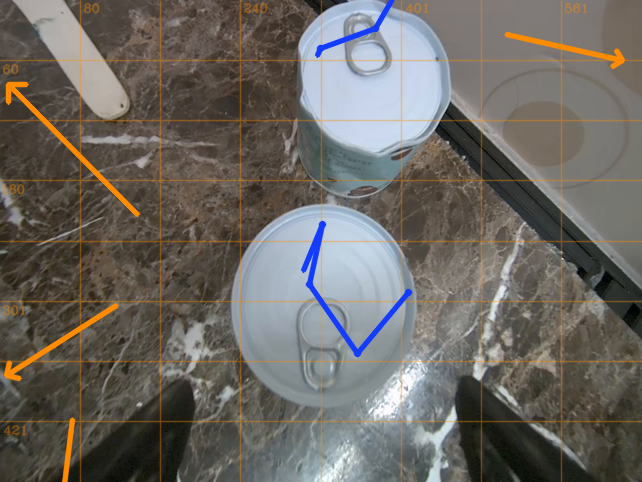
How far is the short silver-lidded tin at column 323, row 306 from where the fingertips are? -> 30 millimeters
